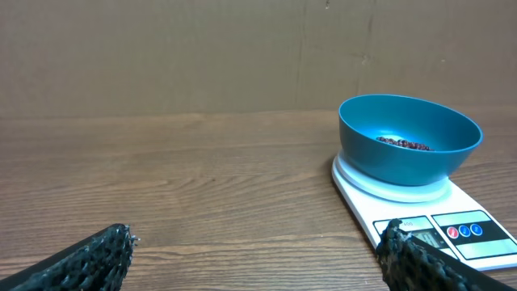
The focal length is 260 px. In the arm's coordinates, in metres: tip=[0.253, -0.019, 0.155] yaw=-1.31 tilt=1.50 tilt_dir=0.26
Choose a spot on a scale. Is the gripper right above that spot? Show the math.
Scale: pixel (444, 217)
Spot straight below the gripper: below the image
Gap right in the image ≈ 0.214 m
Gap up in the image ≈ 0.150 m
Image right, in the arm's axes = (cos(yaw), sin(yaw)) = (cos(-1.31), sin(-1.31)) = (0.258, -0.966)
Image up, in the arm's axes = (-sin(yaw), cos(yaw)) = (0.966, 0.258)
Move = gap right × image right + gap up × image up = 0.214 × (0.258, -0.966) + 0.150 × (0.966, 0.258) = (0.200, -0.168) m
Target = tip + move = (0.253, -0.019) + (0.200, -0.168) = (0.453, -0.187) m
Distance to move = √(0.200² + (-0.168)²) = 0.261 m
Lined up (within 0.02 m)? 0.261 ≥ 0.02, so no
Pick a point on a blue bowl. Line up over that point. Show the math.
Blue bowl: pixel (392, 116)
Spot straight below the gripper: below the image
Gap right in the image ≈ 0.212 m
Gap up in the image ≈ 0.316 m
Image right, in the arm's axes = (cos(yaw), sin(yaw)) = (cos(-1.31), sin(-1.31)) = (0.258, -0.966)
Image up, in the arm's axes = (-sin(yaw), cos(yaw)) = (0.966, 0.258)
Move = gap right × image right + gap up × image up = 0.212 × (0.258, -0.966) + 0.316 × (0.966, 0.258) = (0.360, -0.123) m
Target = tip + move = (0.253, -0.019) + (0.360, -0.123) = (0.613, -0.142) m
Distance to move = √(0.360² + (-0.123)²) = 0.380 m
Lined up before the move (within 0.02 m)? 0.380 ≥ 0.02, so no
